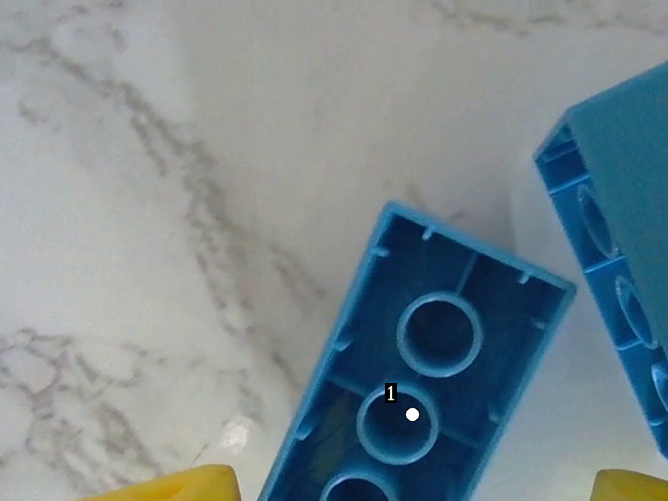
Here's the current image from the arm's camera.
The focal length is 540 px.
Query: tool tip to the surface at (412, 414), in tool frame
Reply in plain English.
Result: Estimate: 0.1 cm left, 1.4 cm up and 0.5 cm forward.
